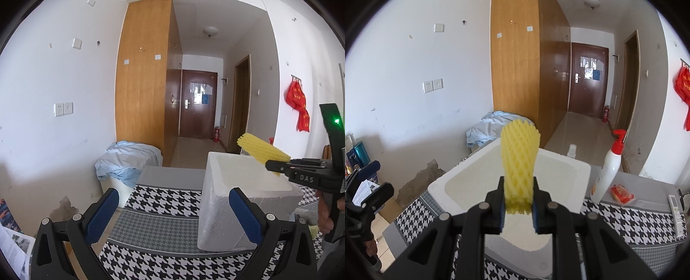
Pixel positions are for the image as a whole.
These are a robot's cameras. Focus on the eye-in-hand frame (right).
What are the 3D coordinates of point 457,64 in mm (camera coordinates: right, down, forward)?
(-548, -754, 947)

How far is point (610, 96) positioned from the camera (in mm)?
2721

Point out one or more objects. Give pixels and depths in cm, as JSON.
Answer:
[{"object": "box", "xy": [579, 172], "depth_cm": 17.5}]

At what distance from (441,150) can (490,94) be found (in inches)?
33.98

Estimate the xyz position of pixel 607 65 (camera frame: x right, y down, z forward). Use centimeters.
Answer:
(232.5, -210.8, 236.6)

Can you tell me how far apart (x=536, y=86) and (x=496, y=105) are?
0.578 metres

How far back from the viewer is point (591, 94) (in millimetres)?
2994

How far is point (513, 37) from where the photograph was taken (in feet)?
3.356

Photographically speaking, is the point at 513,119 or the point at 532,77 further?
the point at 513,119

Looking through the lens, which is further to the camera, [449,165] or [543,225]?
[449,165]

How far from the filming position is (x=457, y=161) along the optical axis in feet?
4.230

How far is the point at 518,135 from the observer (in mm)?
141

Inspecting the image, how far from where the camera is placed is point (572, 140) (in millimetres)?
2117

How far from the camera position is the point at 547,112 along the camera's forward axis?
170.2 centimetres

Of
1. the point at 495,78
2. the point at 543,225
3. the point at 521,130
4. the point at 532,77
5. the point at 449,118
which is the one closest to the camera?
the point at 543,225

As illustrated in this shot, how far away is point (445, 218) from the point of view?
62 millimetres

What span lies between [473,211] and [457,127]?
1.272 metres

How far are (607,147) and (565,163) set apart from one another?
225.2 centimetres
